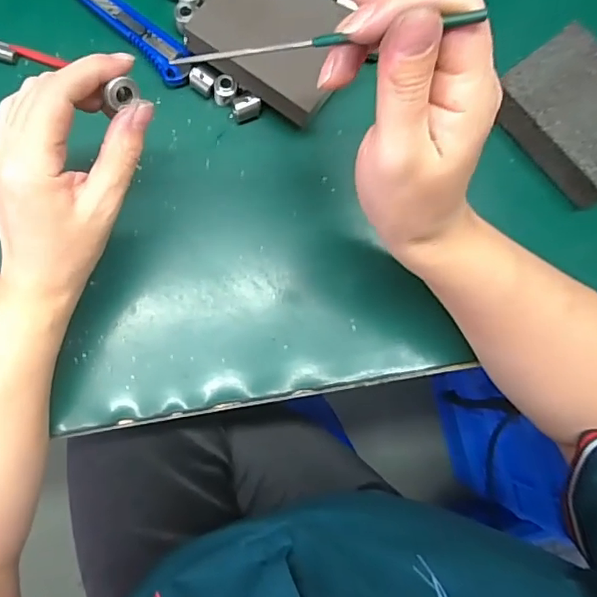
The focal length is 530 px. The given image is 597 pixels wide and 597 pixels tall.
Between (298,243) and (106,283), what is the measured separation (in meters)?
0.132

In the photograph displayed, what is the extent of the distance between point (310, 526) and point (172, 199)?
219 millimetres

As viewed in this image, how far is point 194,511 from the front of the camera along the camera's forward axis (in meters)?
0.406

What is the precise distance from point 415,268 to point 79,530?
13.60 inches

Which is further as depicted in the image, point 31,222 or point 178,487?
point 178,487

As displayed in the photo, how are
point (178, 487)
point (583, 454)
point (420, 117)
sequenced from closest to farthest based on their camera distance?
1. point (420, 117)
2. point (583, 454)
3. point (178, 487)

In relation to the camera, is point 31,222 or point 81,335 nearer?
point 31,222

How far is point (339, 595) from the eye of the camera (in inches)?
9.87

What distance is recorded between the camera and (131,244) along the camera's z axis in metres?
0.342

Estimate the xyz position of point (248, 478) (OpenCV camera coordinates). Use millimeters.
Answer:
(-49, 157, 466)

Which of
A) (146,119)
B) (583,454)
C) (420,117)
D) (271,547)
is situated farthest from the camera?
(583,454)

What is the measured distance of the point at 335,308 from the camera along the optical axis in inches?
14.23

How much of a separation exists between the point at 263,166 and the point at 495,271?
161 mm

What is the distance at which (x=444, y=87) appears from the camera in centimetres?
21.3

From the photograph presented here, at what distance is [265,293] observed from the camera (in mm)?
352

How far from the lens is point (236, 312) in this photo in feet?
1.142

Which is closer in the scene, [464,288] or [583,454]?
[464,288]

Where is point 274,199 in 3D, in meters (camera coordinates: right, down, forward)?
(-0.020, -0.068, 0.361)

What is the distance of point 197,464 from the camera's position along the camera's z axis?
410 millimetres

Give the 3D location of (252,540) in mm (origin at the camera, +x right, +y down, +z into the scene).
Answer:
(-28, 131, 292)

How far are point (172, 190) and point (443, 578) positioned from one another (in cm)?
26.5

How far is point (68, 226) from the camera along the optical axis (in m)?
0.237

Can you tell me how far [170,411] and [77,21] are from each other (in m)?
0.304
